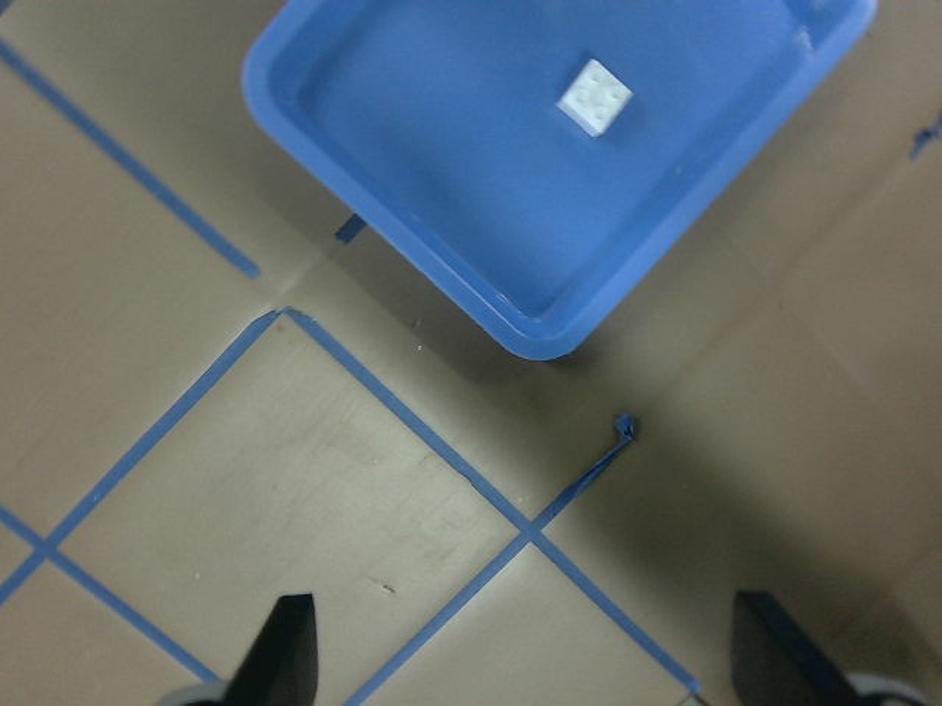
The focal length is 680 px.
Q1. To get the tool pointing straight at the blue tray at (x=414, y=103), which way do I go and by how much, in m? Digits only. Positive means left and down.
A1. (0.054, -0.187)

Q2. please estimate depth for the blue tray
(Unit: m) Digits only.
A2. 0.439

